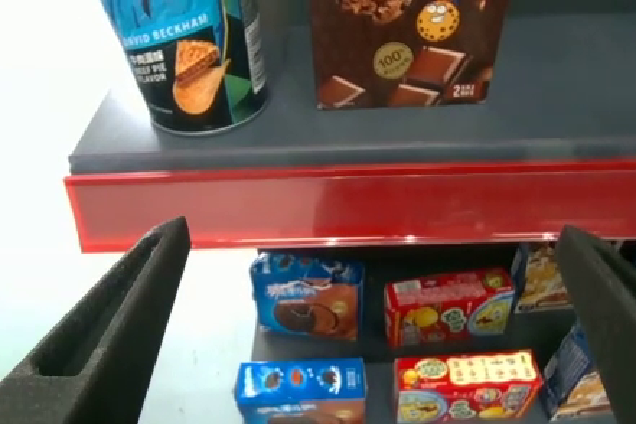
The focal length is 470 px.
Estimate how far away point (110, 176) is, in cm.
23.2
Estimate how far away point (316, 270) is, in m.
0.567
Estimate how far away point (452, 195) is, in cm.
23.0
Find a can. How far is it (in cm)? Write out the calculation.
Pixel: (188, 38)
Edge pixels: (130, 67), (263, 67)
Span in the image = 263 - 130 = 133 px
Physical span ≈ 6.3 cm
Depth = focal length × physical span / span in the image = 470 × 6.3 / 133 = 22.3 cm
